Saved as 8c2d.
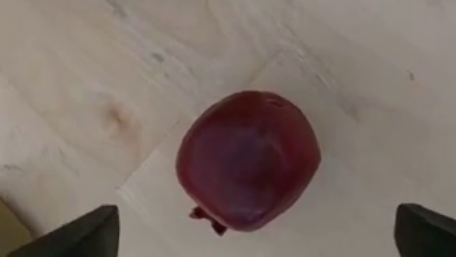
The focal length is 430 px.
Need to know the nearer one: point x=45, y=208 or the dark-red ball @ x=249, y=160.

The dark-red ball @ x=249, y=160

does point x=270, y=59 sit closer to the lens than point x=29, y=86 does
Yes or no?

Yes

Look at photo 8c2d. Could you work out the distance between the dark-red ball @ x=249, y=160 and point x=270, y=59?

4.9 centimeters

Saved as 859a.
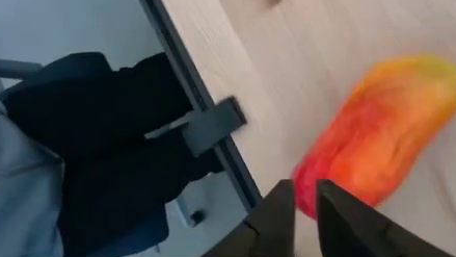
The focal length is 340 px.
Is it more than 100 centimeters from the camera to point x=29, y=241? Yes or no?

No

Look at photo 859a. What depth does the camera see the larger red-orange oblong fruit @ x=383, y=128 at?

16.4 centimeters

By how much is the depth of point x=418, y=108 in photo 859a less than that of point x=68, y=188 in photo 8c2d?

3.3 centimeters

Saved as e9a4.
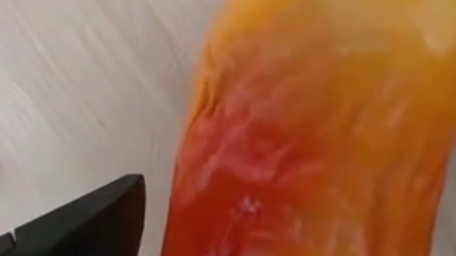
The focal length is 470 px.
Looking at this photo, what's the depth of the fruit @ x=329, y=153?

7.8 centimeters

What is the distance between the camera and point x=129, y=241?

9.9 centimeters

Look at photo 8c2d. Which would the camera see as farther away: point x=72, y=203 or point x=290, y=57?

Point x=72, y=203

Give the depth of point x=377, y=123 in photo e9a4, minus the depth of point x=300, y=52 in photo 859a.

-14.9 centimeters

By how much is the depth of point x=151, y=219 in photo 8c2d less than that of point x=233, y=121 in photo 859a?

7.3 centimeters

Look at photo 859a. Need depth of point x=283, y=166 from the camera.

24.6 centimeters

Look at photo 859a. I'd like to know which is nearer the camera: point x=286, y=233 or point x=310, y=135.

Point x=286, y=233

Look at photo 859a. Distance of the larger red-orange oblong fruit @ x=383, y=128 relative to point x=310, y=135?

7.1 centimeters

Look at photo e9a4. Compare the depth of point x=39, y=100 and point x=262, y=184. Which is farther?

Point x=39, y=100

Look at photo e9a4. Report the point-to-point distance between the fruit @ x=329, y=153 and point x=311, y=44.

1.9 centimeters

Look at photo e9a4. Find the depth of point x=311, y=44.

7.5 centimeters

